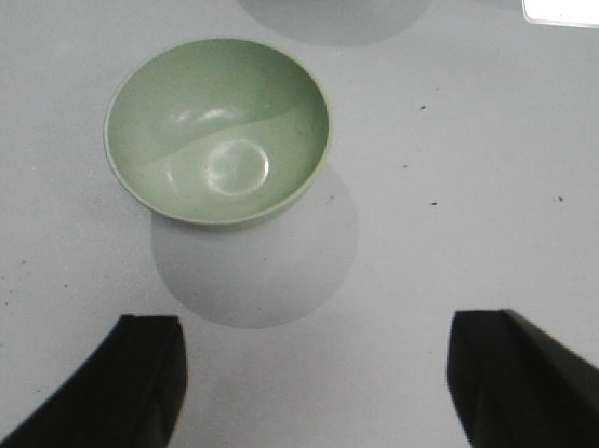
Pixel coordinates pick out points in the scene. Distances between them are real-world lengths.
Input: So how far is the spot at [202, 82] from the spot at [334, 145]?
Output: 10.3 cm
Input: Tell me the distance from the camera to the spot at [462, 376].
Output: 10.2 cm
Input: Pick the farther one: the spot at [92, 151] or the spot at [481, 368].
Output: the spot at [92, 151]
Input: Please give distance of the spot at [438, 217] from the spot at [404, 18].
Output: 18.0 cm
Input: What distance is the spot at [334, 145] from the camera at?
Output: 38.3 cm
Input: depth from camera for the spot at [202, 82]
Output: 37.5 cm
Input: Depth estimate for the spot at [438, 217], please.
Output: 36.1 cm
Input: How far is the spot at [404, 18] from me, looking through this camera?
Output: 43.4 cm
